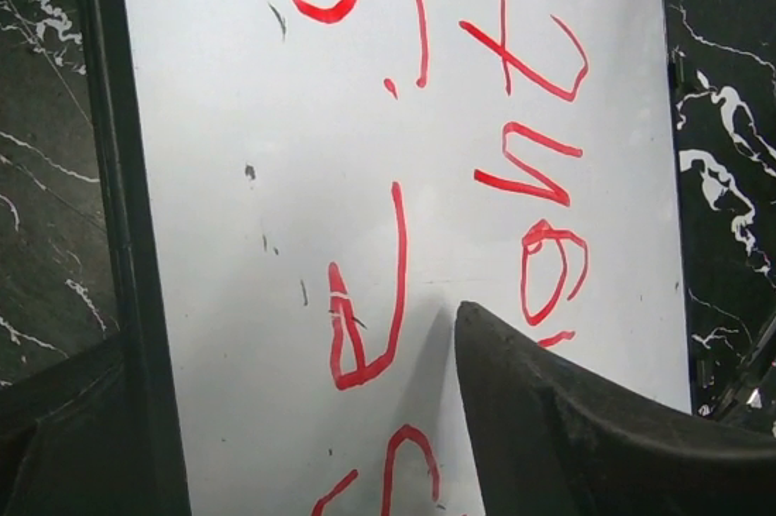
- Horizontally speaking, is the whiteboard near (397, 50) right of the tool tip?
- yes
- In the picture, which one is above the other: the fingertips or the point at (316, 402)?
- the fingertips
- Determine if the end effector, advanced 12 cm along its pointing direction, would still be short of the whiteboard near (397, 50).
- no
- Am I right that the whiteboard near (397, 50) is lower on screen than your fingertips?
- no
